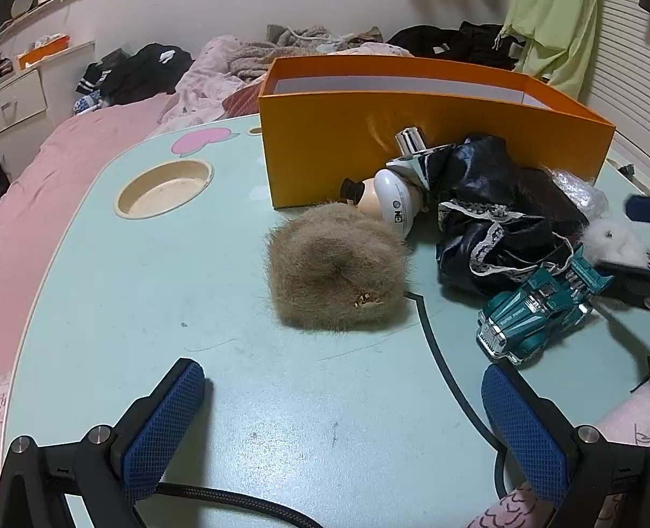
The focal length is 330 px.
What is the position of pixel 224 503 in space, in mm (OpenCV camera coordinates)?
(-31, 70, 76)

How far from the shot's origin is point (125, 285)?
141 mm

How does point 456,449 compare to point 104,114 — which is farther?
point 104,114

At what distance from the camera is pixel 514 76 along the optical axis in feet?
0.688

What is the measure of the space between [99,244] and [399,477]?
0.629ft

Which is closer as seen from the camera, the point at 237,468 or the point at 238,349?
the point at 237,468

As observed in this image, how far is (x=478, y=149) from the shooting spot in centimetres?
12.7

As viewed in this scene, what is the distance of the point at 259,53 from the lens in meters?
0.863

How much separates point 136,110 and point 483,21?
4.238 ft

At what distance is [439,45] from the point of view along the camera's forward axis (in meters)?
1.012

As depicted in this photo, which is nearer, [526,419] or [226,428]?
[526,419]

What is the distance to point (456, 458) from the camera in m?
0.085

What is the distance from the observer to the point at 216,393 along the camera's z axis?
10.4 centimetres

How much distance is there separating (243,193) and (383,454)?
160 millimetres

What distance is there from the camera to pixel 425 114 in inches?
5.53

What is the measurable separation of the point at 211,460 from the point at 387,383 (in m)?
0.064

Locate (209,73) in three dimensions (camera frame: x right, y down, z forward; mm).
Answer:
(-356, -577, 843)
